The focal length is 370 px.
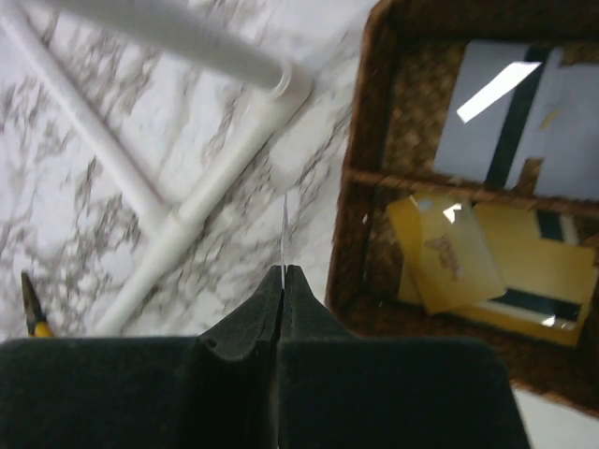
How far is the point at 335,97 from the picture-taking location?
28.5cm

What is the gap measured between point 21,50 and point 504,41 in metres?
0.485

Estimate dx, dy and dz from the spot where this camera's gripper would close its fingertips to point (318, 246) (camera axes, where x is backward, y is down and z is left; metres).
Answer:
(-0.159, -0.003, -0.020)

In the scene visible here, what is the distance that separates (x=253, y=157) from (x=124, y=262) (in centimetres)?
21.8

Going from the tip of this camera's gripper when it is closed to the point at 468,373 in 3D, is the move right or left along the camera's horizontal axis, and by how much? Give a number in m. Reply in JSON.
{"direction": "right", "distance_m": 0.020}

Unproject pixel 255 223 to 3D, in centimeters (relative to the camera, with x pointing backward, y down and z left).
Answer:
(-33.3, -0.3, 4.2)

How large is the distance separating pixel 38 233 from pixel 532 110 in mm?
565

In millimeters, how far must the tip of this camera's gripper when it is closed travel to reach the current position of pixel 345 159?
86

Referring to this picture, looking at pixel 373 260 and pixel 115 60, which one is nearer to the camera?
pixel 373 260

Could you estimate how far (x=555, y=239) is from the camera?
23.1cm

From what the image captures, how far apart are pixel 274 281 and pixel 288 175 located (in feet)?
0.655

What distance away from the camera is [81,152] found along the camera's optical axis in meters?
0.424

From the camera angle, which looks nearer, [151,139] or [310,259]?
[310,259]

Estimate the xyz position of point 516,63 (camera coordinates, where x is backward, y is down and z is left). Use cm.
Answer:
(-22.7, -10.2, -13.4)

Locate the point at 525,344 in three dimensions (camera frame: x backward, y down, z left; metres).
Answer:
(-0.235, 0.076, -0.145)

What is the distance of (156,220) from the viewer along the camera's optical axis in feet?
1.148

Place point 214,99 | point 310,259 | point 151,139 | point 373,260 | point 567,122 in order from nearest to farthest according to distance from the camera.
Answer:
point 567,122 → point 373,260 → point 310,259 → point 214,99 → point 151,139

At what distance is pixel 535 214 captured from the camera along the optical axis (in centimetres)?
23.4

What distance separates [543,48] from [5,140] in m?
0.610

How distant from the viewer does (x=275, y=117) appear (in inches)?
10.98

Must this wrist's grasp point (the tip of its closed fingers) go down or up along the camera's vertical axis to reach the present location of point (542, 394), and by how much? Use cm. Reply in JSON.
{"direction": "down", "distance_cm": 6.3}

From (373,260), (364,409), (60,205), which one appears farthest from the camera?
(60,205)

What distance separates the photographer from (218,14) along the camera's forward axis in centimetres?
32.1

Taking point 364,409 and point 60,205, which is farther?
point 60,205

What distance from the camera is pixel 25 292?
505 mm

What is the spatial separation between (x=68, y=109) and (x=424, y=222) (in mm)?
377

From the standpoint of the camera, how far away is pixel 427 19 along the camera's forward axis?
8.14 inches
